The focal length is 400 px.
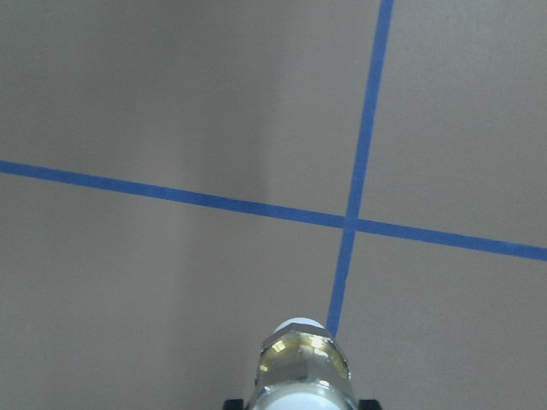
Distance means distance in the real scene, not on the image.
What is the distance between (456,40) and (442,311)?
0.21 meters

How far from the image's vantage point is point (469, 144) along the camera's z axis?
0.995 feet

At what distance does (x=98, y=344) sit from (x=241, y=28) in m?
0.29

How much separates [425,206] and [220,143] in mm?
168

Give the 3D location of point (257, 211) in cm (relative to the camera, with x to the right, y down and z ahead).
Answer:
(-1.3, 0.4, 32.1)

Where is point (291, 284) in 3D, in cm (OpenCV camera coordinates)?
(1.5, 6.4, 32.4)

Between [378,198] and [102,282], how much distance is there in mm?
239

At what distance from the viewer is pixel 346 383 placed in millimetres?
157

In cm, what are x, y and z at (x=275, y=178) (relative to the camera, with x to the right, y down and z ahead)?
(0.2, -2.3, 31.7)

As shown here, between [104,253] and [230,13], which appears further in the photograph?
[104,253]

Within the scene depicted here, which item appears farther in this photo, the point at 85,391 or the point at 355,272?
the point at 85,391

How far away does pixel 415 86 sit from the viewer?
0.30 meters

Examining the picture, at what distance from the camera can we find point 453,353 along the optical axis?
12.53 inches

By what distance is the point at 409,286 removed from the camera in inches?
12.46

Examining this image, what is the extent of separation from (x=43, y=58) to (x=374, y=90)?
26.8cm

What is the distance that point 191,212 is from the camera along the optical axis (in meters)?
0.33

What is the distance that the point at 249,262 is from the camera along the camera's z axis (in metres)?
0.33

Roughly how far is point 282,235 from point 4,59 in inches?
10.66

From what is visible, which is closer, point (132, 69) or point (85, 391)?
point (132, 69)

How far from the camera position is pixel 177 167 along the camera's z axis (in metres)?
0.32

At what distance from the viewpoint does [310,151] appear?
12.33 inches
